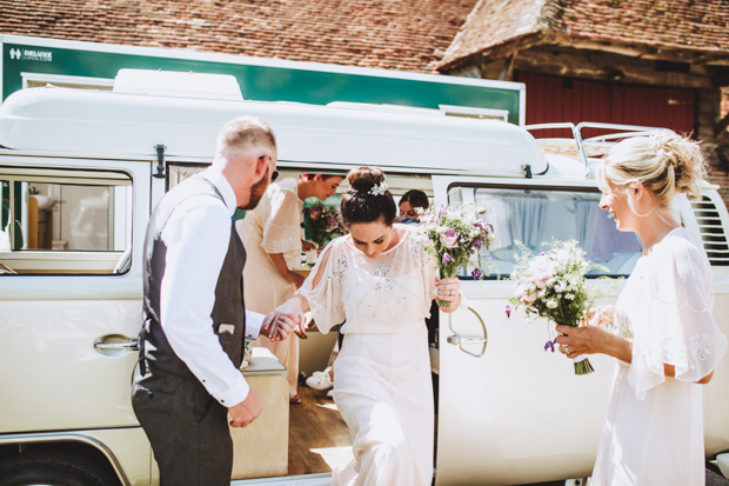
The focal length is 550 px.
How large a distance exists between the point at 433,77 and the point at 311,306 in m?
4.11

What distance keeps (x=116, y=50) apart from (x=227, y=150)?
393 cm

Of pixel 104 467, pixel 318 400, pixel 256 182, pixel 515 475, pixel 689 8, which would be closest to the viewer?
pixel 256 182

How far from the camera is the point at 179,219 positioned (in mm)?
2084

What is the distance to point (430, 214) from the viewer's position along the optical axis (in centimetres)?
293

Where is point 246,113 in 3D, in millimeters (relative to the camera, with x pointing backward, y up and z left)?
(-3049, 720, 658)

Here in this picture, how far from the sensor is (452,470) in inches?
127

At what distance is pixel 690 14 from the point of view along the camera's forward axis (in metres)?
11.0

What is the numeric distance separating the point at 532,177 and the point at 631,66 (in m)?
9.47

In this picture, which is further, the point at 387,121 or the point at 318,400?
the point at 318,400

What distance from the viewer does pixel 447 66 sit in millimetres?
11273

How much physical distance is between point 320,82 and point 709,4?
1012 centimetres

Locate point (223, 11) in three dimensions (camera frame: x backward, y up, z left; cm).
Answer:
(-1137, 481, 292)

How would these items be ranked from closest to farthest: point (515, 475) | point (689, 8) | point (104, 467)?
point (104, 467)
point (515, 475)
point (689, 8)

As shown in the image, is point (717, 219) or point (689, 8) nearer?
point (717, 219)

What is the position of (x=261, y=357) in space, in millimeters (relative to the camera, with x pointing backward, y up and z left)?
(-3389, -706, 637)

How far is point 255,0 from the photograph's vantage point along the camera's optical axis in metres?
12.0

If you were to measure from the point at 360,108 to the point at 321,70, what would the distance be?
245 cm

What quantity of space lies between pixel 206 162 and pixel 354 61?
28.0 feet

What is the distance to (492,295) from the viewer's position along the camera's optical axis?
329cm

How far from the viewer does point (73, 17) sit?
9992mm

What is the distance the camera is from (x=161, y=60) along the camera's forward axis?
543 cm

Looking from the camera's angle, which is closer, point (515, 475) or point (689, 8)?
point (515, 475)
